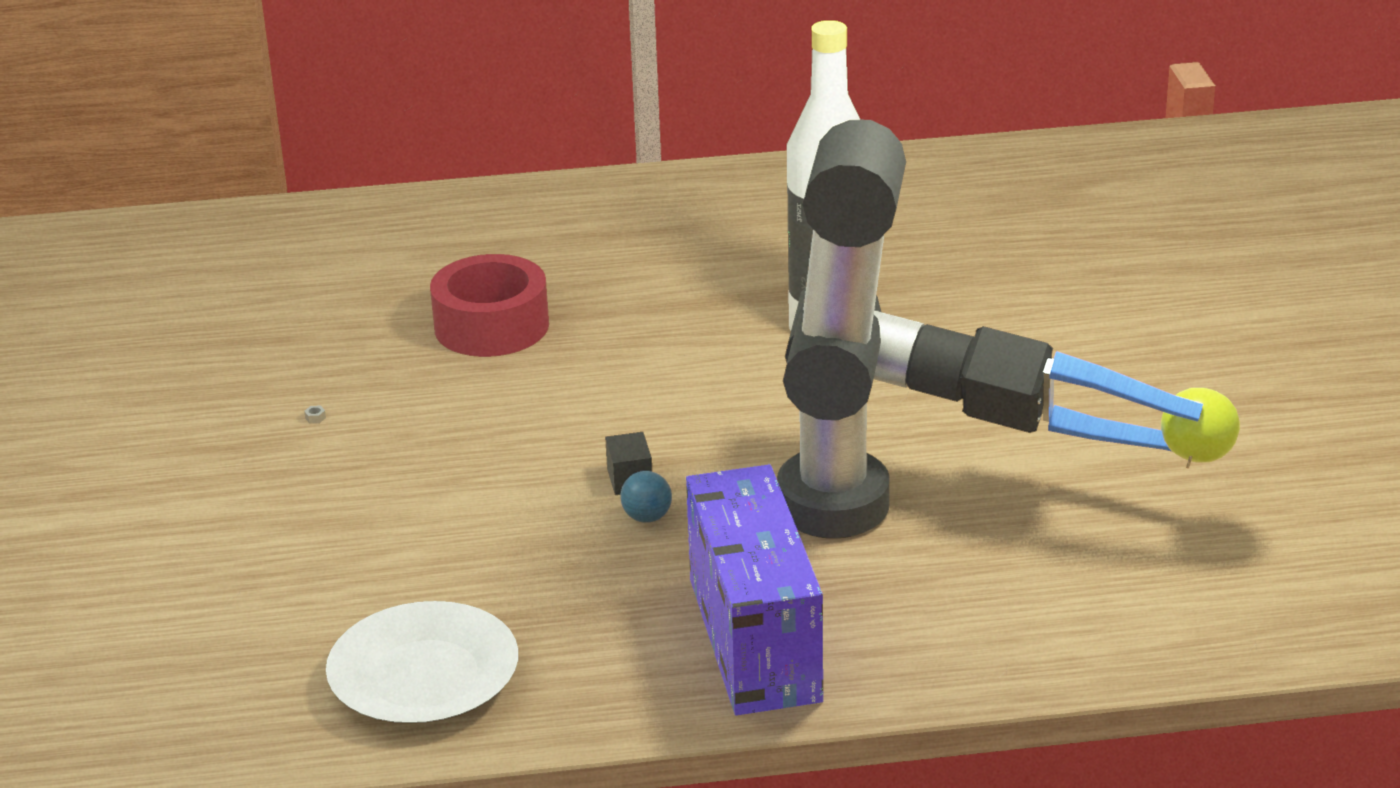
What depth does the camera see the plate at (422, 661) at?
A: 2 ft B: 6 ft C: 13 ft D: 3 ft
B
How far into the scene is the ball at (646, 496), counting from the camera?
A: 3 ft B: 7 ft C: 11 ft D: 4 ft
B
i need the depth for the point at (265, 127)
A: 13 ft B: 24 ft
A
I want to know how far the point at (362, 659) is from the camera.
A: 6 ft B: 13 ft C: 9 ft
A
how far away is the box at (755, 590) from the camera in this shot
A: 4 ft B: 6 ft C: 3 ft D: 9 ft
B
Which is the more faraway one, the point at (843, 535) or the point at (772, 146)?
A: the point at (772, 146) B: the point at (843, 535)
A
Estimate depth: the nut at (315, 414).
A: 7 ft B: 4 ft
A
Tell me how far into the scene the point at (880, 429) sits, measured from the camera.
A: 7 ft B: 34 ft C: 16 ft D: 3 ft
A
